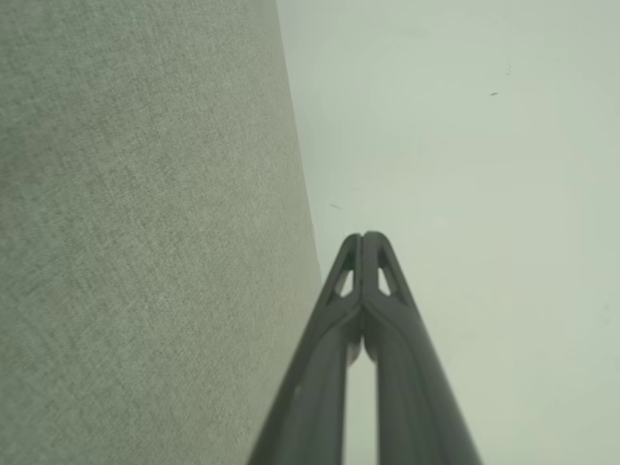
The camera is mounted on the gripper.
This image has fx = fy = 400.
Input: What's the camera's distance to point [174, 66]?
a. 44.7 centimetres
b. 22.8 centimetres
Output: b
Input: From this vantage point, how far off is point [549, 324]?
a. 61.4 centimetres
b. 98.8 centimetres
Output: a
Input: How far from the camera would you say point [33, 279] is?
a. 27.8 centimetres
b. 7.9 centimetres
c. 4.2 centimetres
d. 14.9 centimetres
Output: d
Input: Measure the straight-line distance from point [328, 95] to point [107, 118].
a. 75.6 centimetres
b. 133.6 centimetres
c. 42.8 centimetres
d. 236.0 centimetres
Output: c
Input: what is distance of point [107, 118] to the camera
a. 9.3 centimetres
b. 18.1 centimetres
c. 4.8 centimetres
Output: b
